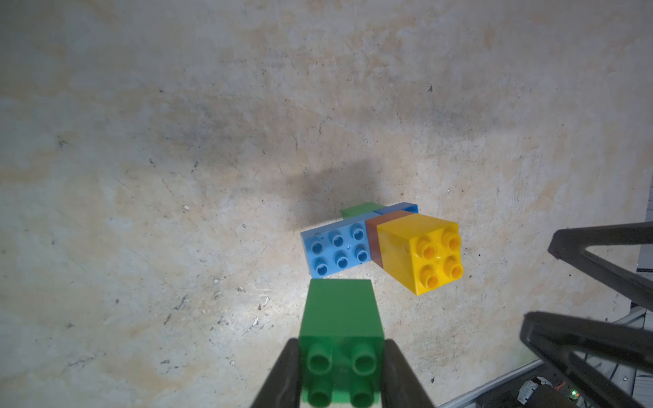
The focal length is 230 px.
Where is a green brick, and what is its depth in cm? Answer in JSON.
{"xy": [341, 332], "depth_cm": 7.8}
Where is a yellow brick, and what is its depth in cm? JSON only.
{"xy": [418, 238], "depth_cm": 12.0}
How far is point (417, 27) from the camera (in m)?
0.219
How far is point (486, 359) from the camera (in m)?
0.325
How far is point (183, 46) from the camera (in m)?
0.169
